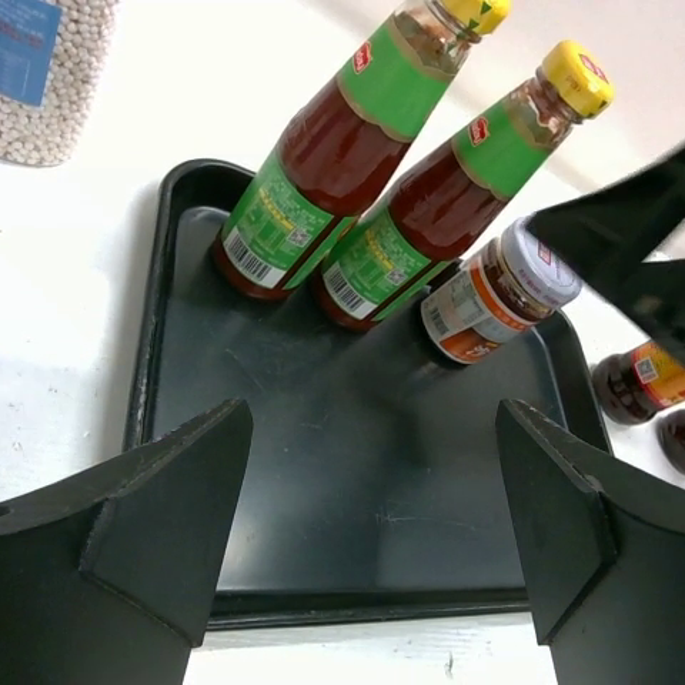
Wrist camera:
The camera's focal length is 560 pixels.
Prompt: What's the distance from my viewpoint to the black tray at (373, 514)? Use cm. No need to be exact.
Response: 29 centimeters

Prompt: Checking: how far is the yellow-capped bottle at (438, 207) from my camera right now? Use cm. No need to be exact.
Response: 27 centimeters

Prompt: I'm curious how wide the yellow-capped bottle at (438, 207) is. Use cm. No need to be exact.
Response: 4 centimeters

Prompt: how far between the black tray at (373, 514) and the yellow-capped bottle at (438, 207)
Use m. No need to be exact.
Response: 0.16 meters

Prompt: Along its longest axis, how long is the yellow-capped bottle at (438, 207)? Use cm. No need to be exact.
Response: 19 centimeters

